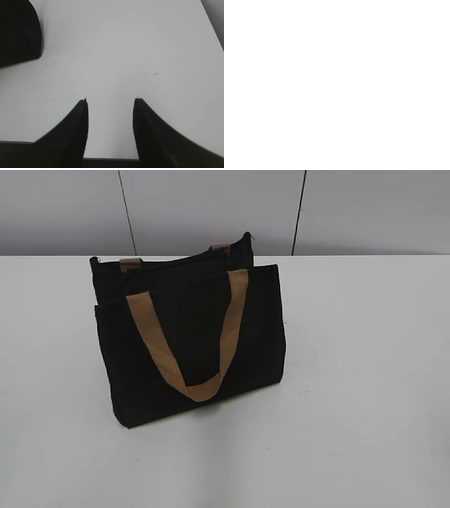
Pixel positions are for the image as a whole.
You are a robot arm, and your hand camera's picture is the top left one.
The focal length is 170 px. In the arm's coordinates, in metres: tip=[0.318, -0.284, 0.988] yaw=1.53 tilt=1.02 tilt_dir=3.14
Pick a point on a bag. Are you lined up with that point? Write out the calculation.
Bag: pixel (17, 31)
Going straight down, the gripper lands at: (115, 161)
Gap right in the picture ≈ -0.194 m
Gap up in the picture ≈ 0.233 m
Picture right, in the arm's axes = (cos(yaw), sin(yaw)) = (cos(1.53), sin(1.53)) = (0.041, 0.999)
Picture up, in the arm's axes = (-sin(yaw), cos(yaw)) = (-0.999, 0.041)
Move = gap right * picture right + gap up * picture up = -0.194 * (0.041, 0.999) + 0.233 * (-0.999, 0.041) = (-0.241, -0.184) m
Target = tip + move = (0.318, -0.284) + (-0.241, -0.184) = (0.077, -0.468) m
Length of the move = sqrt((-0.241)^2 + (-0.184)^2) = 0.303 m
Lined up (within 0.02 m)? 0.303 >= 0.02, so no
